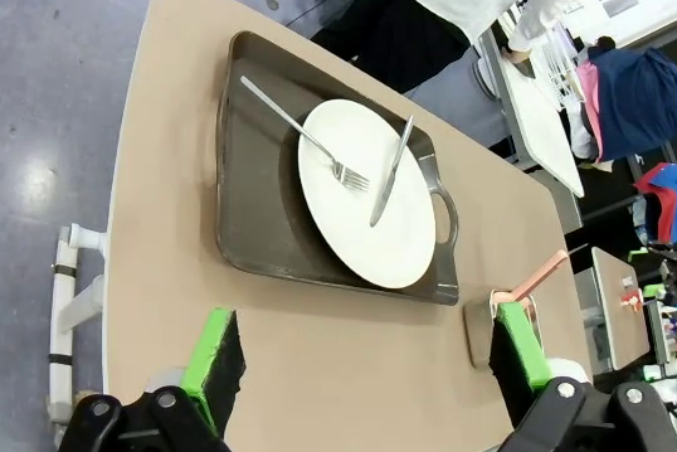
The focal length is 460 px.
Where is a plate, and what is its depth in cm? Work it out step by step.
Pixel: (368, 195)
Edges: (317, 107), (416, 280)
Size in pixels = sqrt((416 - 317)**2 + (280 - 107)**2) = 199 px
Real size ~ 25.0 cm
Depth = focal length * real size / size in pixels = 460 * 25.0 / 199 = 57.8 cm
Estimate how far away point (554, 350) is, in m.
0.899
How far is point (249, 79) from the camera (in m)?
0.515
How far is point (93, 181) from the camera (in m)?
1.107
